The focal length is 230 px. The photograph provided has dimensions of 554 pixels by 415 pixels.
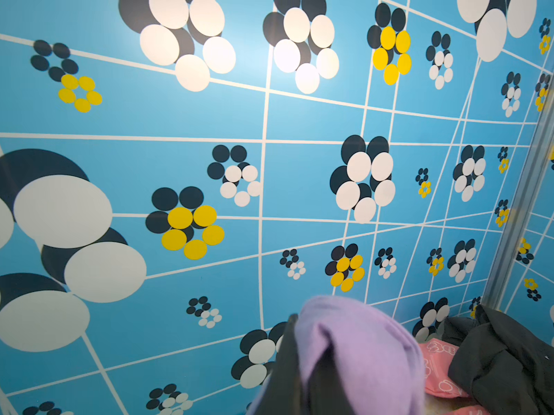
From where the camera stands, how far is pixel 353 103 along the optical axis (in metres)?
0.386

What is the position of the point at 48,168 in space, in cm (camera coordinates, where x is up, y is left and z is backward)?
(4.4, 26.5, -30.2)

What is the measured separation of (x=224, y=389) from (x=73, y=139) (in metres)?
0.486

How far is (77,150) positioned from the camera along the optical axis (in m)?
0.304

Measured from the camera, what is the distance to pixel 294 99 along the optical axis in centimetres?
35.7

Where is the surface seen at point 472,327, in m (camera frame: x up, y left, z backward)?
(-0.306, -0.530, -0.595)

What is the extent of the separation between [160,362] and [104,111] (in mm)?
383

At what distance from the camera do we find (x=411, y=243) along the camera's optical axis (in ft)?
1.770

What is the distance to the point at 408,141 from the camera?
0.443m

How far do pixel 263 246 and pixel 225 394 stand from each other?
0.311 metres

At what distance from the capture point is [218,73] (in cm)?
31.7

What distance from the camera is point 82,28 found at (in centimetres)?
26.8

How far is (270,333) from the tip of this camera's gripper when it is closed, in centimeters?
44.6

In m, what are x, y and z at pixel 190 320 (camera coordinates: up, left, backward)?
(-0.180, 0.144, -0.430)

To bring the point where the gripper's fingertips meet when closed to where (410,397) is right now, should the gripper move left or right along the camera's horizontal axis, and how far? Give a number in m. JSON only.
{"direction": "right", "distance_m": 0.038}

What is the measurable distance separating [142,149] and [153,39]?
4.93 inches

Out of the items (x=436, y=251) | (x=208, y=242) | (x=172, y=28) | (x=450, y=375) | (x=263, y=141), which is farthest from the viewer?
(x=436, y=251)

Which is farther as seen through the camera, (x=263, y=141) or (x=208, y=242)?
(x=208, y=242)

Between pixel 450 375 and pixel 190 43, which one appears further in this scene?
pixel 450 375

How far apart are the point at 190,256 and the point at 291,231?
0.172 metres

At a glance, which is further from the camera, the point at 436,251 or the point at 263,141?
the point at 436,251

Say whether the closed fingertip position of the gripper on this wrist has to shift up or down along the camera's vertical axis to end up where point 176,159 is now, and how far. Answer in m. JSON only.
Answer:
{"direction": "up", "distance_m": 0.109}

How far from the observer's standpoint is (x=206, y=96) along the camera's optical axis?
322 mm

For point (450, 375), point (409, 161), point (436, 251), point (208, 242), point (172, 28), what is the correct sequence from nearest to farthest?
point (172, 28)
point (208, 242)
point (409, 161)
point (450, 375)
point (436, 251)

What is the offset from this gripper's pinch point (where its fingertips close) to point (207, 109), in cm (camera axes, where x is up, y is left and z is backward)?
(17.4, 10.4, -23.2)

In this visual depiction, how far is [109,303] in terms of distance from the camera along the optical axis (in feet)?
1.239

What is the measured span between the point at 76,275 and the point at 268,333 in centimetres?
33.0
